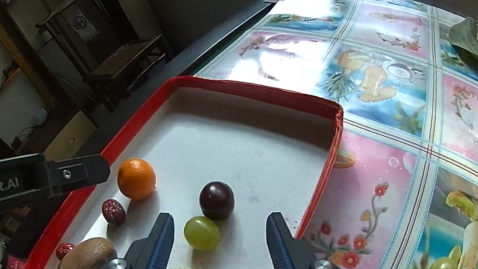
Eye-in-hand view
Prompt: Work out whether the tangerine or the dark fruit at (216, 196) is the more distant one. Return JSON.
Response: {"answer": "tangerine"}

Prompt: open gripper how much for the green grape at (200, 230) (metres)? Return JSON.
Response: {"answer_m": 0.025}

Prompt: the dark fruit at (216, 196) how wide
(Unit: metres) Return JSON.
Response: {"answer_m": 0.025}

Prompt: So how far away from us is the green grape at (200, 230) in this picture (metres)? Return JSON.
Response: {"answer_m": 0.158}

